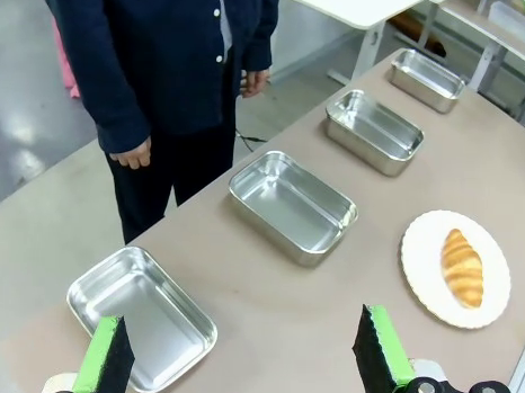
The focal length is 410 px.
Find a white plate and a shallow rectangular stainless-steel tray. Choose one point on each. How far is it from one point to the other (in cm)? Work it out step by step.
White plate: at (421, 253), depth ≈ 62.8 cm
Shallow rectangular stainless-steel tray: at (170, 332), depth ≈ 55.2 cm
Offset in the image plane ≈ 42.4 cm
Depth offset = 62.8 − 55.2 = 7.6 cm
Total distance = √(offset in the image plane² + depth offset²) = √(42.4² + 7.6²) = 43.1 cm
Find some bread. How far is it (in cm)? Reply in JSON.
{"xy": [461, 261], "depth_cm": 58.8}
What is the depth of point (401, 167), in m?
0.707
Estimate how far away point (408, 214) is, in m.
0.689
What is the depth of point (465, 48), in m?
2.650
